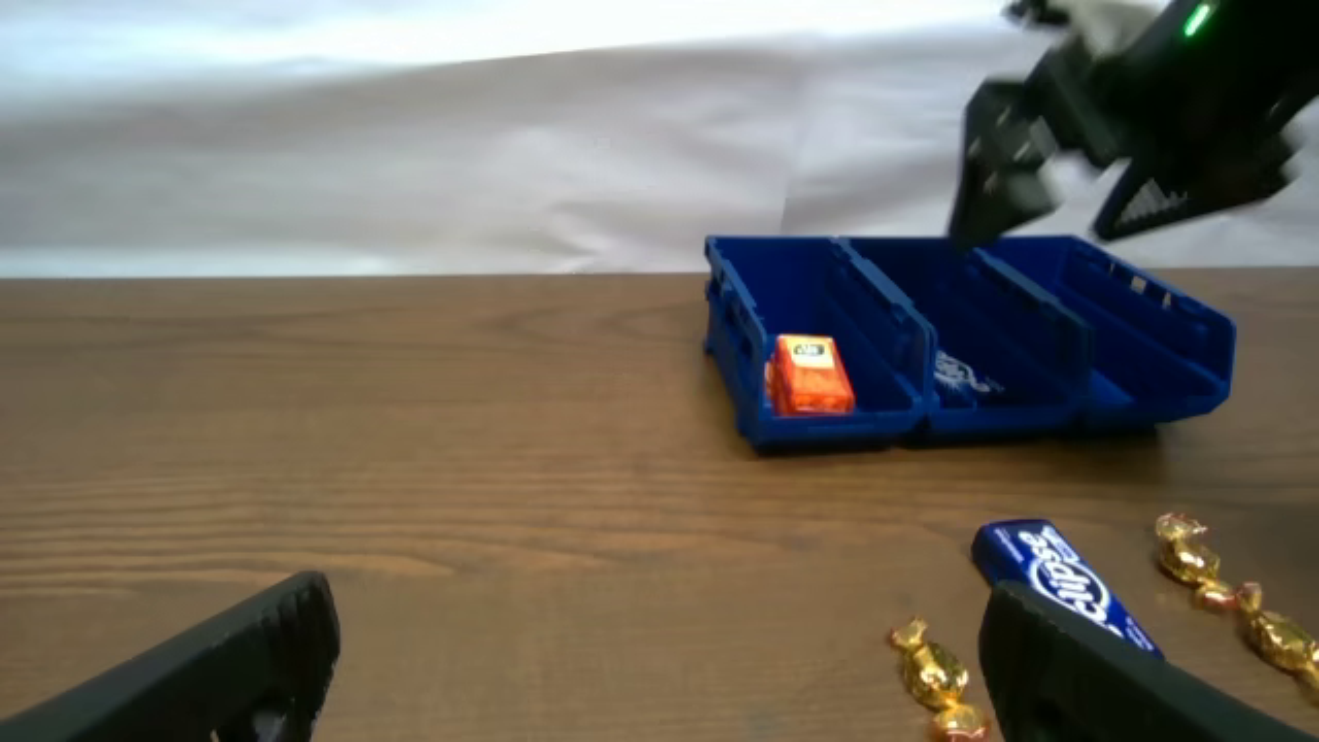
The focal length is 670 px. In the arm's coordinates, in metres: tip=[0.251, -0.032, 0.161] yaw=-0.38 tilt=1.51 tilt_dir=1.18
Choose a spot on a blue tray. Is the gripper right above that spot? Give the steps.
Blue tray: at (1023, 339)
Going straight down, the gripper lands: below the picture
Gap right in the picture ≈ 0.230 m
Gap up in the picture ≈ 0.330 m
Picture right, in the arm's axes = (cos(yaw), sin(yaw)) = (cos(-0.38), sin(-0.38)) = (0.929, -0.371)
Picture up, in the arm's axes = (-sin(yaw), cos(yaw)) = (0.371, 0.929)
Move = gap right × picture right + gap up × picture up = 0.230 × (0.929, -0.371) + 0.330 × (0.371, 0.929) = (0.336, 0.221) m
New position = tip + move = (0.251, -0.032) + (0.336, 0.221) = (0.587, 0.189) m
Distance to move = √(0.336² + 0.221²) = 0.402 m
Lined up (within 0.02 m)? 0.402 ≥ 0.02, so no
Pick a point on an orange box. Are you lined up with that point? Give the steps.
Orange box: at (808, 384)
Going straight down, the gripper lands: below the picture
Gap right in the picture ≈ 0.086 m
Gap up in the picture ≈ 0.272 m
Picture right, in the arm's axes = (cos(yaw), sin(yaw)) = (cos(-0.38), sin(-0.38)) = (0.929, -0.371)
Picture up, in the arm's axes = (-sin(yaw), cos(yaw)) = (0.371, 0.929)
Move = gap right × picture right + gap up × picture up = 0.086 × (0.929, -0.371) + 0.272 × (0.371, 0.929) = (0.181, 0.221) m
New position = tip + move = (0.251, -0.032) + (0.181, 0.221) = (0.432, 0.189) m
Distance to move = √(0.181² + 0.221²) = 0.286 m
Lined up (within 0.02 m)? 0.286 ≥ 0.02, so no
